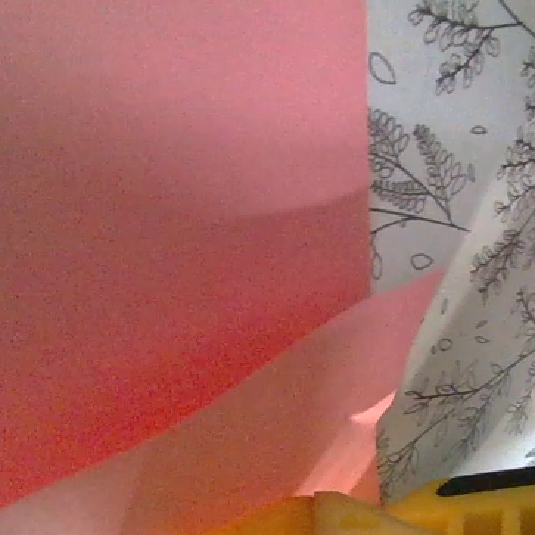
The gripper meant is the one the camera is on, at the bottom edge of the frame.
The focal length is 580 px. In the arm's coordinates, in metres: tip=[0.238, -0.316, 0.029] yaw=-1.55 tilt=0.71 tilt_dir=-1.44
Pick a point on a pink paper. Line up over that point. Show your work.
Pink paper: pixel (100, 168)
Where the gripper would land: (266, 484)
Gap right in the picture ≈ -0.022 m
Gap up in the picture ≈ 0.057 m
Picture right, in the arm's axes = (cos(yaw), sin(yaw)) = (cos(-1.55), sin(-1.55)) = (0.021, -1.000)
Picture up, in the arm's axes = (-sin(yaw), cos(yaw)) = (1.000, 0.021)
Move = gap right × picture right + gap up × picture up = -0.022 × (0.021, -1.000) + 0.057 × (1.000, 0.021) = (0.057, 0.023) m
New position = tip + move = (0.238, -0.316) + (0.057, 0.023) = (0.295, -0.293) m
Length of the move = √(0.057² + 0.023²) = 0.061 m
Lined up to begin with (within 0.02 m)? 0.061 ≥ 0.02, so no
